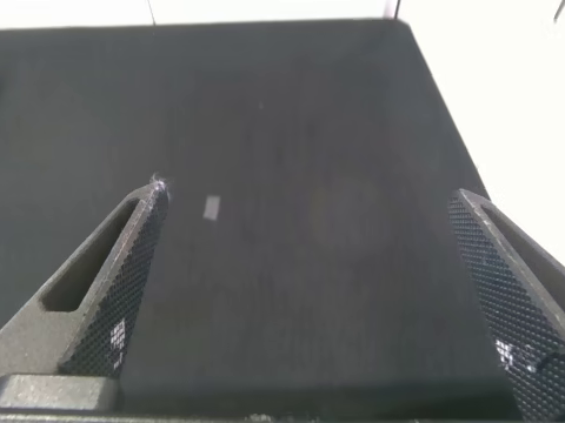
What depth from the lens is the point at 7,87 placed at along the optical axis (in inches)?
21.50

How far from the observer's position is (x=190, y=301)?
330 mm

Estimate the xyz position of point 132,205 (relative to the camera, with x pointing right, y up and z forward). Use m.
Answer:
(-0.044, 0.002, 0.112)

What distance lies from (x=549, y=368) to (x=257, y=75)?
536 mm

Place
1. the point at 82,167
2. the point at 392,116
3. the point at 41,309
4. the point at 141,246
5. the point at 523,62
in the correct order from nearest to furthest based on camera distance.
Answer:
the point at 41,309, the point at 141,246, the point at 523,62, the point at 82,167, the point at 392,116

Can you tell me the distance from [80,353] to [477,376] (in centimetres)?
30.4

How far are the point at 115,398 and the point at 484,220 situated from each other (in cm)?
10.2

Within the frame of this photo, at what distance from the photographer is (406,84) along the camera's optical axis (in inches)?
21.29

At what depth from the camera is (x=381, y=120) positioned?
0.487 meters

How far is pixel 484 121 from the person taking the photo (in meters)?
0.438

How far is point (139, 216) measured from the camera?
107 mm

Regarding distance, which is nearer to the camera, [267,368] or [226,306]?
[267,368]

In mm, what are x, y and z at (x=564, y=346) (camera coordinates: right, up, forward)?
(57, -27, 77)

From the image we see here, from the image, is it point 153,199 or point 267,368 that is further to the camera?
point 267,368

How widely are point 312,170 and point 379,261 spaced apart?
0.429ft

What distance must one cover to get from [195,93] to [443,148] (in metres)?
0.330

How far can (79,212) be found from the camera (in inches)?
15.50

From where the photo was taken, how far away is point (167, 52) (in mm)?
601

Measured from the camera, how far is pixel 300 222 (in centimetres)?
38.4

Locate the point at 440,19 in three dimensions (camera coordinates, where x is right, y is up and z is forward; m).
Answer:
(0.216, 0.263, 0.526)

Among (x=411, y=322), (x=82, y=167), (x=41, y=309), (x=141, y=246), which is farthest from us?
(x=82, y=167)

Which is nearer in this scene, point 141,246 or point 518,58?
point 141,246

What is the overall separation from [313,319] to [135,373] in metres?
0.147
